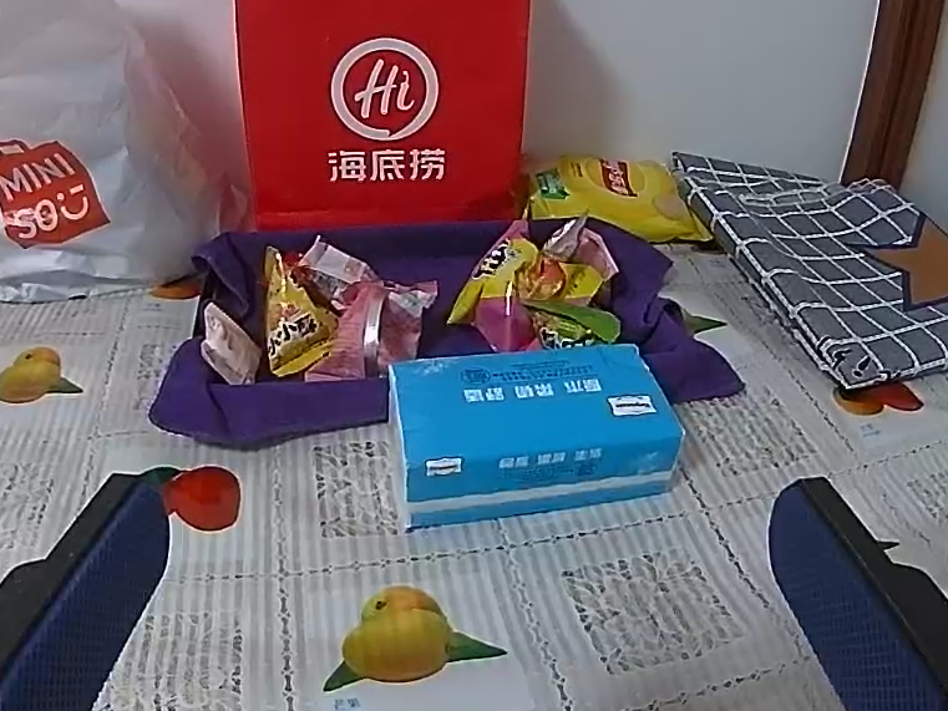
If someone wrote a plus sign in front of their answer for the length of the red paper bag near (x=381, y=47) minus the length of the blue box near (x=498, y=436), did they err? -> no
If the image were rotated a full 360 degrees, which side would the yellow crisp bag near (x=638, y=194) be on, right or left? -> right
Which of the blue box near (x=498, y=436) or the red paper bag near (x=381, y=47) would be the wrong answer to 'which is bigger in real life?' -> the blue box
